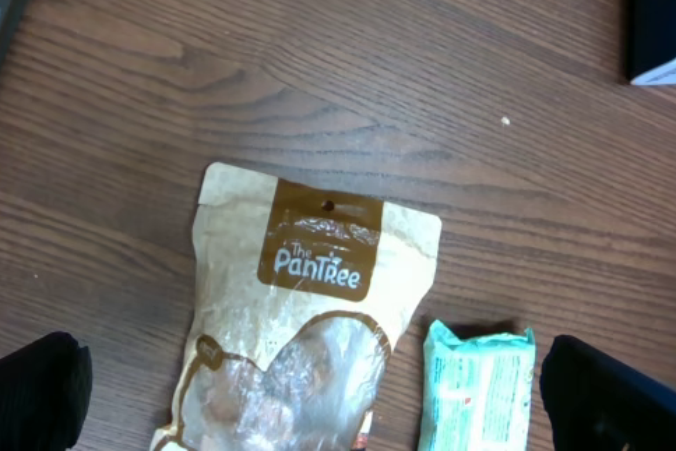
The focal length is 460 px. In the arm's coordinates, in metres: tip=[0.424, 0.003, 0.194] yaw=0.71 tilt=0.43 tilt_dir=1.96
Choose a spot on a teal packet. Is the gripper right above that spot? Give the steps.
Teal packet: at (478, 369)
Going straight down, the gripper lands at: (258, 243)
Error right in the image: about 0.140 m
Error up in the image: about -0.082 m
Image right, in the arm's axes = (cos(yaw), sin(yaw)) = (cos(0.71), sin(0.71)) = (0.758, 0.652)
Image up, in the arm's axes = (-sin(yaw), cos(yaw)) = (-0.652, 0.758)
Move = error right * image right + error up * image up = 0.140 * (0.758, 0.652) + (-0.082) * (-0.652, 0.758) = (0.160, 0.029) m
New position = tip + move = (0.424, 0.003) + (0.160, 0.029) = (0.584, 0.032) m
Distance to move = sqrt(0.160^2 + 0.029^2) = 0.163 m
Lined up (within 0.02 m)? 0.163 >= 0.02, so no
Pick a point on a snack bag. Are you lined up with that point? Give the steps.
Snack bag: at (317, 257)
Going straight down, the gripper lands at: (258, 243)
Error right in the image: about 0.035 m
Error up in the image: about -0.009 m
Image right, in the arm's axes = (cos(yaw), sin(yaw)) = (cos(0.71), sin(0.71)) = (0.758, 0.652)
Image up, in the arm's axes = (-sin(yaw), cos(yaw)) = (-0.652, 0.758)
Move = error right * image right + error up * image up = 0.035 * (0.758, 0.652) + (-0.009) * (-0.652, 0.758) = (0.032, 0.016) m
New position = tip + move = (0.424, 0.003) + (0.032, 0.016) = (0.456, 0.019) m
Distance to move = sqrt(0.032^2 + 0.016^2) = 0.036 m
Lined up (within 0.02 m)? 0.036 >= 0.02, so no
